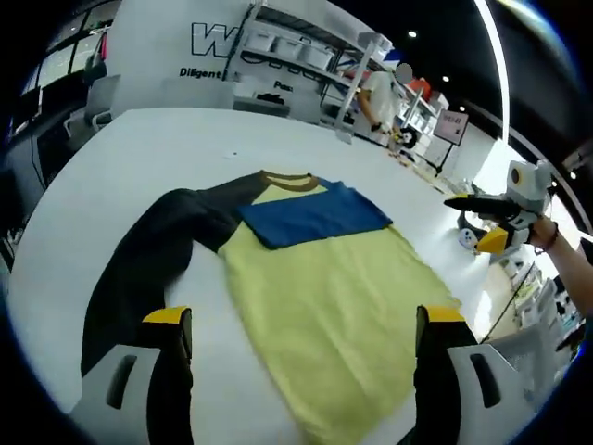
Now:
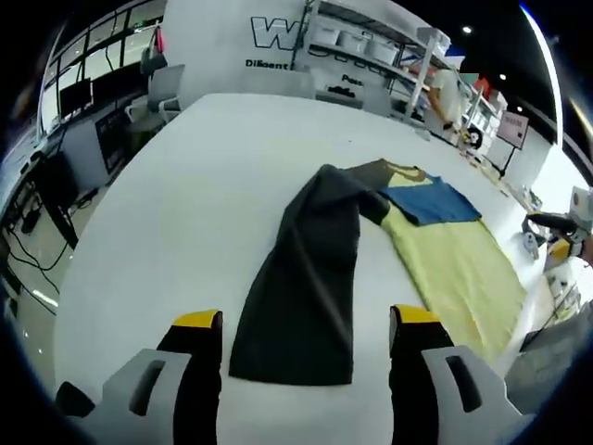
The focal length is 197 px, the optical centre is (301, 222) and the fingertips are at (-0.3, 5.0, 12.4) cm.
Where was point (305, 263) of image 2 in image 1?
[121, 307]
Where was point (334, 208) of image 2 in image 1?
[161, 239]
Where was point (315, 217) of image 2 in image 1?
[137, 253]
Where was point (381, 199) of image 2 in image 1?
[224, 222]
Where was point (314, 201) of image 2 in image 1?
[142, 234]
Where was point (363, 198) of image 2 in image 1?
[199, 224]
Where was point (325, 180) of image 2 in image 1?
[162, 208]
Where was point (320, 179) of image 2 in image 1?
[158, 208]
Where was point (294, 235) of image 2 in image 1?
[116, 274]
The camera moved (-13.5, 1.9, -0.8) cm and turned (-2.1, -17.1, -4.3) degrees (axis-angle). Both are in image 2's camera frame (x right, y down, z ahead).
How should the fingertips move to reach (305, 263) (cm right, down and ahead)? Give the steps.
Same point in image 1: (121, 307)
Lens distortion: too large to triangulate
Estimated depth ≈ 16.5 cm
Right of the camera = (x − centre x) × depth ÷ focal length = (305 − 301) × 16.5 ÷ 197 = 0.3 cm
Down from the camera = (y − centre y) × depth ÷ focal length = (263 − 222) × 16.5 ÷ 197 = 3.4 cm
From the fingertips = (right, down, depth) − fingertips = (0.3, 3.4, 16.5) − (-0.3, 5.0, 12.4) = (0.6, -1.6, 4.1) cm
Between the fingers? no
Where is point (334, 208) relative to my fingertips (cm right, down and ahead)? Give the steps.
Same point in image 1: (161, 239)
Lens distortion: too large to triangulate
Estimated depth ≈ 22.6 cm
Right of the camera = (x − centre x) × depth ÷ focal length = (334 − 301) × 22.6 ÷ 197 = 3.8 cm
Down from the camera = (y − centre y) × depth ÷ focal length = (208 − 222) × 22.6 ÷ 197 = -1.6 cm
From the fingertips = (right, down, depth) − fingertips = (3.8, -1.6, 22.6) − (-0.3, 5.0, 12.4) = (4.1, -6.6, 10.2) cm
Between the fingers? no
